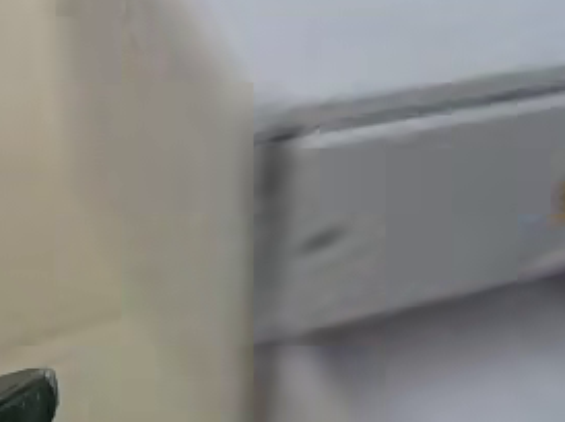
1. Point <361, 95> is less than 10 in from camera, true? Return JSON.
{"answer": true}
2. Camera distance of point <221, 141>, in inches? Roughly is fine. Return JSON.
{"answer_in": 7}
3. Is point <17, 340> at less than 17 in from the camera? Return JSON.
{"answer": true}
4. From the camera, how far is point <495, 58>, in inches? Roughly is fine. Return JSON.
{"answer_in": 7}
